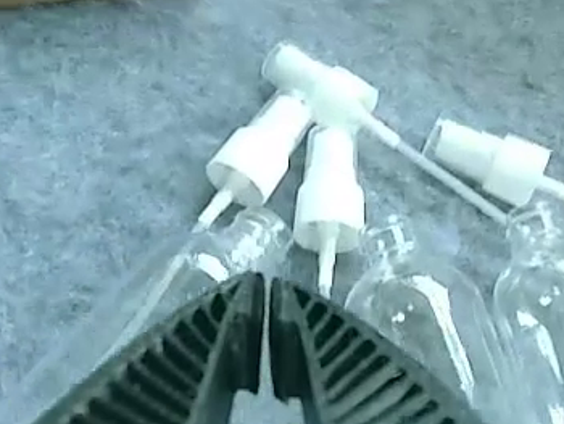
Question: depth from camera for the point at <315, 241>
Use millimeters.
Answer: about 235 millimeters

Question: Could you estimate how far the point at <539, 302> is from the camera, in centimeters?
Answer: about 23.9 centimeters

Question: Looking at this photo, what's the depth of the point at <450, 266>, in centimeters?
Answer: about 24.2 centimeters

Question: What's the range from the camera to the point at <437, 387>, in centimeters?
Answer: about 9.8 centimeters

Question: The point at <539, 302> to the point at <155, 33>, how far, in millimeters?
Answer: about 172 millimeters

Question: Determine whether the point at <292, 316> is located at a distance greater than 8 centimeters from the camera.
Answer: yes

